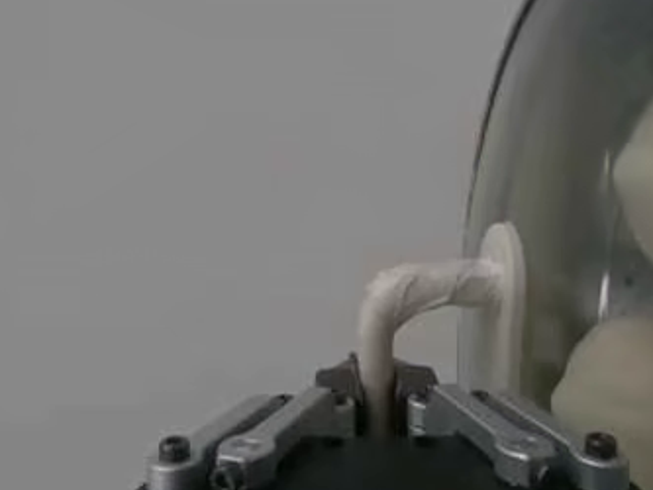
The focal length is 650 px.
Give me the depth of the surface at (122, 275). Reply in plain English.
It's roughly 18.1 in from the lens.

How far is the surface at (342, 153) from where the picture was taken? Reply in plain English.
Estimated at 18.1 in.

Find the real distance, not the image one, between the surface at (57, 202) and the surface at (122, 275). Reply in plain English.
About 2.7 in apart.

Looking at this photo, what's the depth of the surface at (387, 110)? Reply in plain English.
I'd estimate 18.1 in.

Where along the depth axis is the surface at (87, 151), counting from the camera? Reply in plain English.
Depth: 17.8 in.

Depth estimate for the surface at (79, 177), please. Reply in plain English.
The depth is 17.8 in.

How far from the camera would you say the surface at (322, 324) is? Reply in plain English.
The surface at (322, 324) sits about 18.4 in away.

